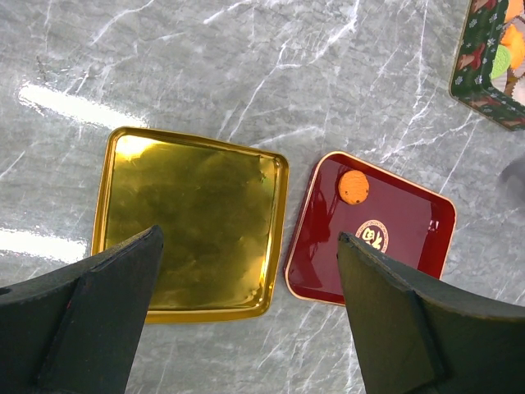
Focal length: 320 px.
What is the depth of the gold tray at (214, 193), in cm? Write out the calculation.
Real size ~ 18.4 cm
Edges: (95, 218), (281, 244)
Size in pixels = sqrt((281 - 95)**2 + (244 - 218)**2) = 188 px
Distance = focal length * real size / size in pixels = 320 * 18.4 / 188 = 31.3 cm
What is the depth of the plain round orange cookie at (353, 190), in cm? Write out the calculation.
Real size ~ 4.0 cm
Edges: (353, 170), (353, 203)
Size in pixels = 203 - 170 = 33 px
Distance = focal length * real size / size in pixels = 320 * 4.0 / 33 = 38.8 cm
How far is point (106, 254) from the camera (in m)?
0.109
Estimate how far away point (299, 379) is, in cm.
38.2
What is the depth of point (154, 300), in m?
0.307
